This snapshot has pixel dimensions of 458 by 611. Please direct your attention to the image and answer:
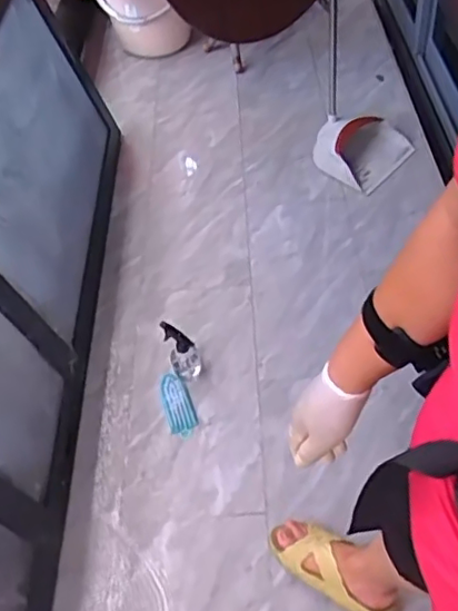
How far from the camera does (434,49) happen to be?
1.976 metres

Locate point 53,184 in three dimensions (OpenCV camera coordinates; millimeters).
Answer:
(-428, -298, 1537)

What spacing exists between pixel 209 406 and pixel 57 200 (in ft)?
2.033

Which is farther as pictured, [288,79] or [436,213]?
[288,79]

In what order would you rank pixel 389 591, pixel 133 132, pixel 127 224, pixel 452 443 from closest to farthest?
pixel 452 443
pixel 389 591
pixel 127 224
pixel 133 132

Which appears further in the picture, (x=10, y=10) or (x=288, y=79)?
(x=288, y=79)

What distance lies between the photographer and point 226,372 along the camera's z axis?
1.464 meters

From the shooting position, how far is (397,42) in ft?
7.079

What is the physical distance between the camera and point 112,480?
133.2 centimetres

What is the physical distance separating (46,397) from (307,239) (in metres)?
0.770

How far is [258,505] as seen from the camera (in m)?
1.279

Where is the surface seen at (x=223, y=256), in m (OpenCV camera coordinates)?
(-0.013, -0.131, 1.661)

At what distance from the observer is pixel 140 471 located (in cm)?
134.3

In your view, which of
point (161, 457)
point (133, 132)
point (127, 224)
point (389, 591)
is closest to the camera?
point (389, 591)

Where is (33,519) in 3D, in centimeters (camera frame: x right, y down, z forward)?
(-35.2, 38.3, 120.3)

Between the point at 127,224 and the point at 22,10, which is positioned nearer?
the point at 22,10

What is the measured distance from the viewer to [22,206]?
1.399m

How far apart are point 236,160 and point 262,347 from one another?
2.184 feet

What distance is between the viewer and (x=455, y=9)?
1.948m

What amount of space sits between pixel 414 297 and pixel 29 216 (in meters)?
1.110

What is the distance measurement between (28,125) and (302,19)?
1.282m

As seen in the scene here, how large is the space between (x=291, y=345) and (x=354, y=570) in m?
0.496

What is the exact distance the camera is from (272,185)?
1.775 m
